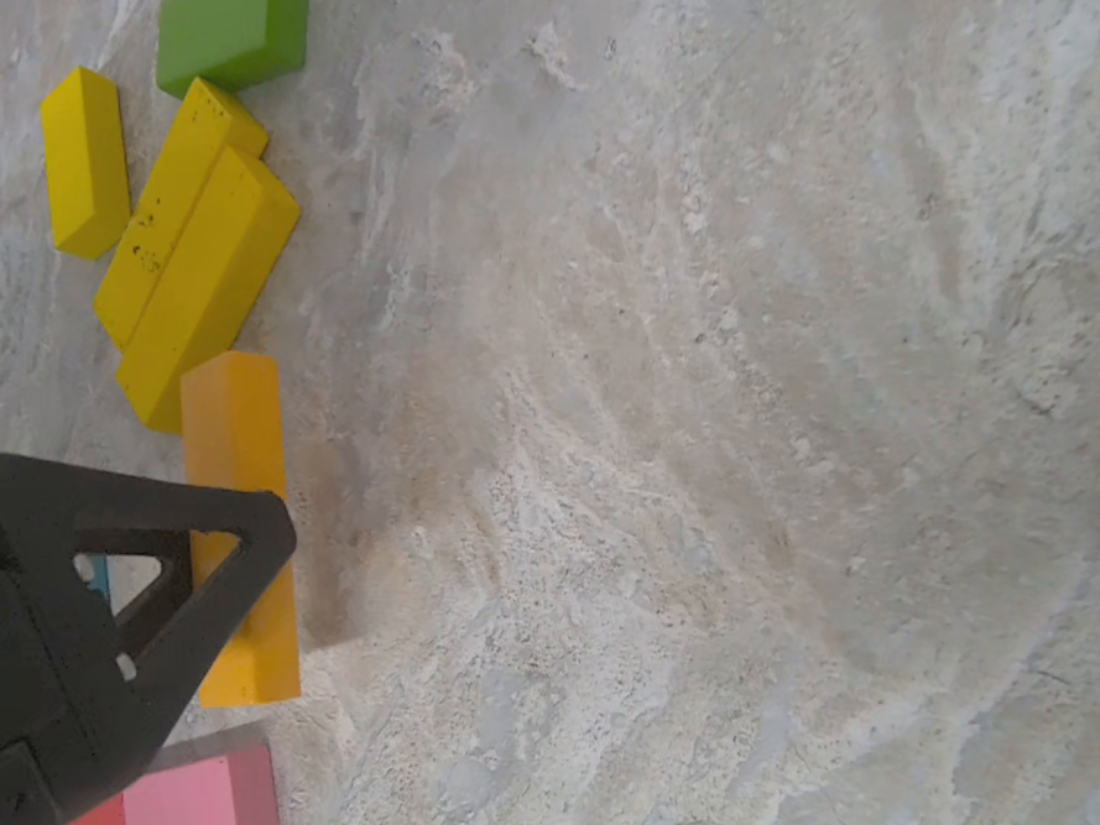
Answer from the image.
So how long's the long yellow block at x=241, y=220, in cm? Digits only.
9.4
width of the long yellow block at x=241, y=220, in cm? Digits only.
3.2
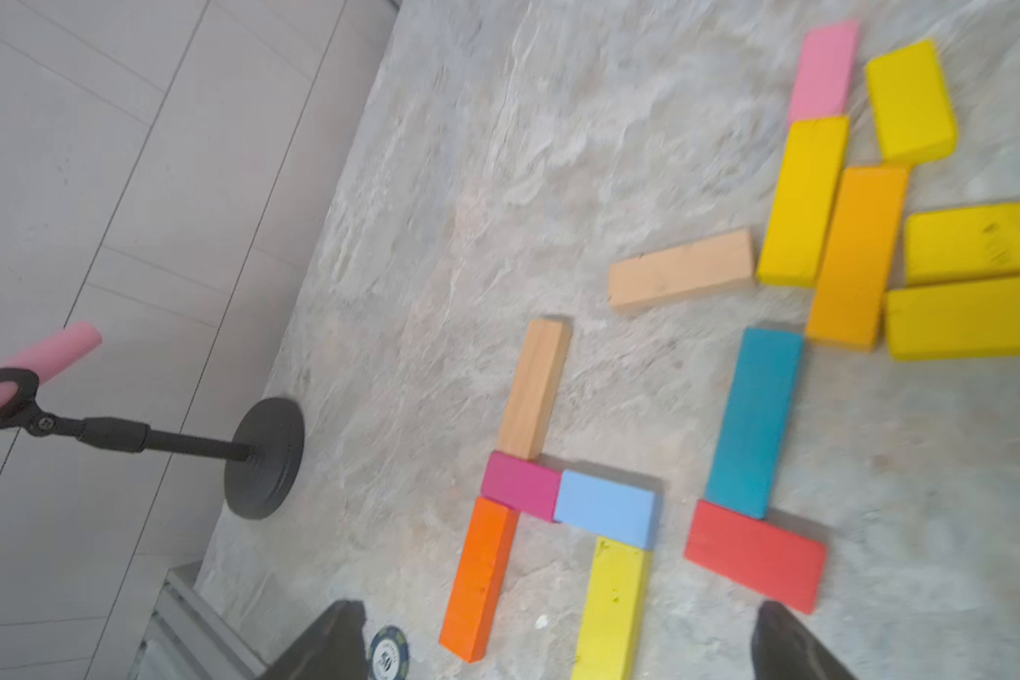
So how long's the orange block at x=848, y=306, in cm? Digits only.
9.0
